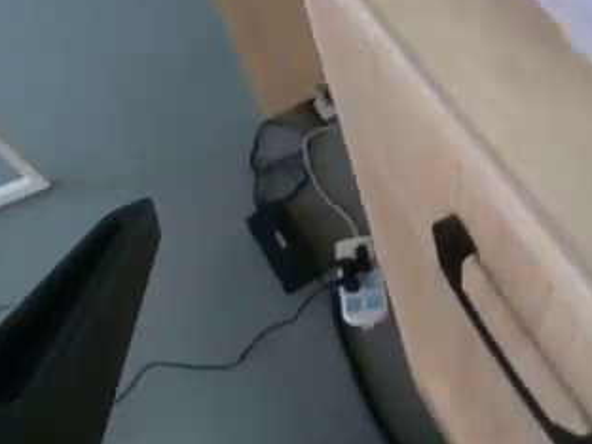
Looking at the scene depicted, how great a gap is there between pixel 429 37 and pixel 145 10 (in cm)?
157.4

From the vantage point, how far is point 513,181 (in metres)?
0.182

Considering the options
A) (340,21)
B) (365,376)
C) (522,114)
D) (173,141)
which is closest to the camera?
(522,114)

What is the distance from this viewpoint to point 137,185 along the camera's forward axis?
4.589 ft

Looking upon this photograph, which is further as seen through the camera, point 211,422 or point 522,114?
point 211,422

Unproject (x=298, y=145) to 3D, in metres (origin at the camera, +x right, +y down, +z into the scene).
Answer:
(0.009, -0.160, 1.313)

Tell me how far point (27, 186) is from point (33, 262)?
0.185 meters

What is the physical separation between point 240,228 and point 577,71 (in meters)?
1.102

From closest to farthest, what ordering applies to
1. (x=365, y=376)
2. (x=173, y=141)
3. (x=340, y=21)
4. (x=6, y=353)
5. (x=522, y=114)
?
1. (x=6, y=353)
2. (x=522, y=114)
3. (x=340, y=21)
4. (x=365, y=376)
5. (x=173, y=141)

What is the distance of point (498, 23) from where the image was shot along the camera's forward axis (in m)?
0.210

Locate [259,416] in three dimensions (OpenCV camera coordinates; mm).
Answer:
(-63, 343, 1095)

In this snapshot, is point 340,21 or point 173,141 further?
point 173,141

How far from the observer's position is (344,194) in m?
1.231

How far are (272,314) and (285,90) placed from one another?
0.511 m

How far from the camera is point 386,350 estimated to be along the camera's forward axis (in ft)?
3.552

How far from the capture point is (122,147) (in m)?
1.461

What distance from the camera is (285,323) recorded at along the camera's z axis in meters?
1.157

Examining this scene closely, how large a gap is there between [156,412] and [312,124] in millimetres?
650

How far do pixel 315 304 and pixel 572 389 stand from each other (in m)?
0.939

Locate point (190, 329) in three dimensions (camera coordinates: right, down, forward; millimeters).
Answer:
(-198, 206, 1208)

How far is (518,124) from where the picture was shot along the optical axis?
0.622 ft

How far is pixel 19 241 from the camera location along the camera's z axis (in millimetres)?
1415
